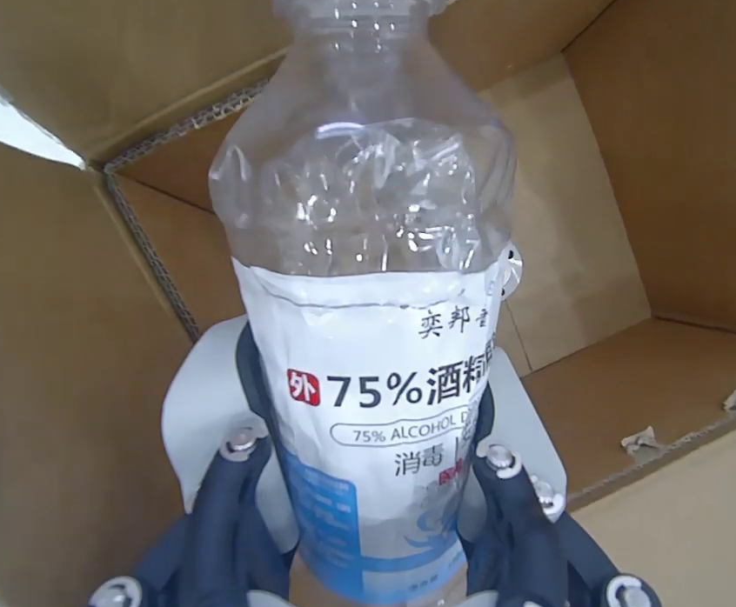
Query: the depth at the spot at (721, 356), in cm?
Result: 24
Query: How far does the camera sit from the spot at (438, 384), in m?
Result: 0.08
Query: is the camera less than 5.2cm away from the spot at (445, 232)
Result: no
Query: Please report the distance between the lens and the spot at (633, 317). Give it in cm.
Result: 35
